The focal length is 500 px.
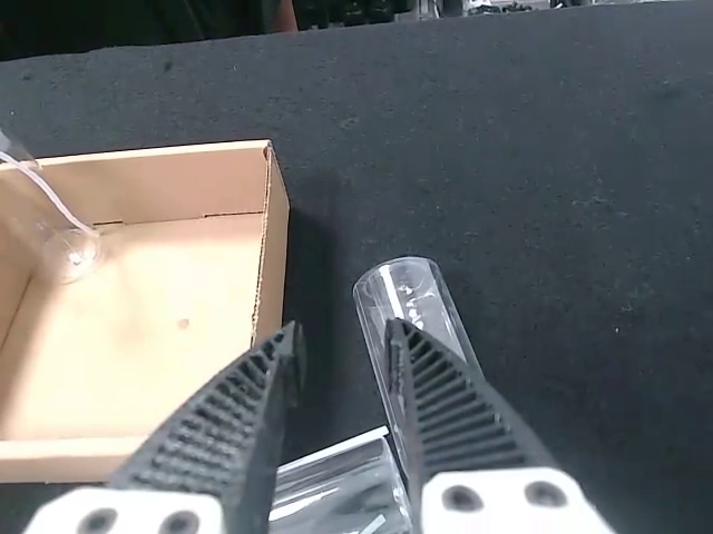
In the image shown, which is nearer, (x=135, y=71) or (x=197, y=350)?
(x=197, y=350)

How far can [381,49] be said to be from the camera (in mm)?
355

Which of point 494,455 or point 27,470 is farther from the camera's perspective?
point 27,470

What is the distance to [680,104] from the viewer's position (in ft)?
0.963

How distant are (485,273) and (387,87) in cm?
15.2

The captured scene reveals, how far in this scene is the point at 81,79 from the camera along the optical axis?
1.259ft

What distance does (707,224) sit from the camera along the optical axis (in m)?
0.252

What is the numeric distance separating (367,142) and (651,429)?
208mm

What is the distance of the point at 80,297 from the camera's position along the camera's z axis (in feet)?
0.904

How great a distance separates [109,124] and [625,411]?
13.77 inches

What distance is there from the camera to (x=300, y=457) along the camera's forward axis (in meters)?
0.217

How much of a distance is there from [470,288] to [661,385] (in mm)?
89

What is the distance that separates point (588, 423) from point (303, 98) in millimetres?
254

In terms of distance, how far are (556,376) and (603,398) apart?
0.065 feet

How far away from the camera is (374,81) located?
33.9 cm

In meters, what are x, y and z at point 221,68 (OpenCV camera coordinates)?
(-0.094, -0.140, 0.368)

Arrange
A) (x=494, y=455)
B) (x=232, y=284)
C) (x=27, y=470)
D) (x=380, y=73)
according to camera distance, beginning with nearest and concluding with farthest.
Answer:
(x=494, y=455) < (x=27, y=470) < (x=232, y=284) < (x=380, y=73)

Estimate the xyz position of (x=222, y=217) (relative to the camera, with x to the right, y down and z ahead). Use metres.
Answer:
(-0.074, -0.025, 0.293)

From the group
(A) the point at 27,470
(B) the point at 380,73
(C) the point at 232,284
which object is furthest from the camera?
(B) the point at 380,73

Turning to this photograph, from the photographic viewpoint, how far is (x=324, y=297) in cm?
25.8

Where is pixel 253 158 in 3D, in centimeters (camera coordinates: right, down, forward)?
(-4.8, -5.1, 25.1)

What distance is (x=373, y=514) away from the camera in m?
0.200

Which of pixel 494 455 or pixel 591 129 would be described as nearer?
pixel 494 455
